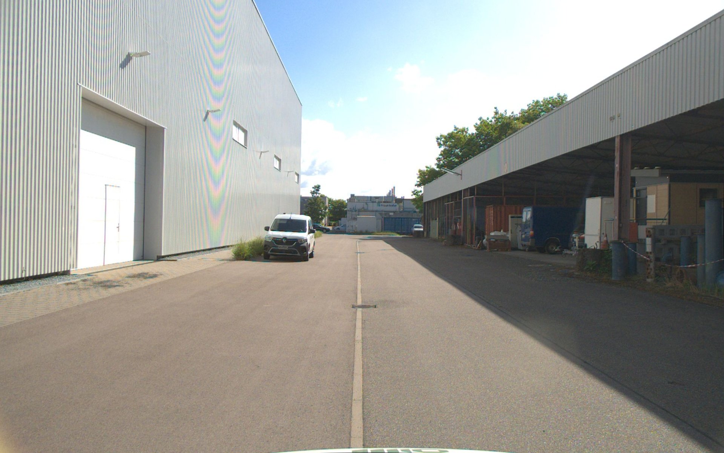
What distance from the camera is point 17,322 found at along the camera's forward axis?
8451mm

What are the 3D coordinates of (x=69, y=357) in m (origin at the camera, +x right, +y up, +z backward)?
(-3.20, -1.38, -6.54)

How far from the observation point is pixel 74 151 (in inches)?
569

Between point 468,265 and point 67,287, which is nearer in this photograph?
point 67,287

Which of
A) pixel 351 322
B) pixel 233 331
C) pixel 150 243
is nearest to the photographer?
pixel 233 331

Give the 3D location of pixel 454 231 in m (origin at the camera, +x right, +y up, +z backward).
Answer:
(7.23, -0.67, -51.05)

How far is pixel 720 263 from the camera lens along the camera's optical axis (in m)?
13.4

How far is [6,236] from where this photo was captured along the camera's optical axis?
11.7 meters

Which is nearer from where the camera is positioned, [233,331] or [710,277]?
[233,331]

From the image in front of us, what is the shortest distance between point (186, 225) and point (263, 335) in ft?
54.2

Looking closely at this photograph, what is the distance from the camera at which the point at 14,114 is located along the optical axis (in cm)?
1195

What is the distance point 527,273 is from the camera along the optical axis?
18.5 m

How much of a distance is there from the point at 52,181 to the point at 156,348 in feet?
26.0

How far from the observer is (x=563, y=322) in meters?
9.36

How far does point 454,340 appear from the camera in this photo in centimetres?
821

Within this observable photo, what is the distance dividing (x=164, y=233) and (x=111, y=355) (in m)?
15.0

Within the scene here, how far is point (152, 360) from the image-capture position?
21.6ft

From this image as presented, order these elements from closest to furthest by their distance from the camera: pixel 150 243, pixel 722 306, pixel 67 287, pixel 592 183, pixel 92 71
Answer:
pixel 722 306, pixel 67 287, pixel 92 71, pixel 150 243, pixel 592 183

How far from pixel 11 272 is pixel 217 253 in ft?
48.8

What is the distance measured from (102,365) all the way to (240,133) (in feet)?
97.8

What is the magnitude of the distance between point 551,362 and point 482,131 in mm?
72010

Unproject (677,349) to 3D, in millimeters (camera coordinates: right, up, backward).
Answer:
(3704, -1442, -7277)

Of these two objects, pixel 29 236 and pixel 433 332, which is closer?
pixel 433 332
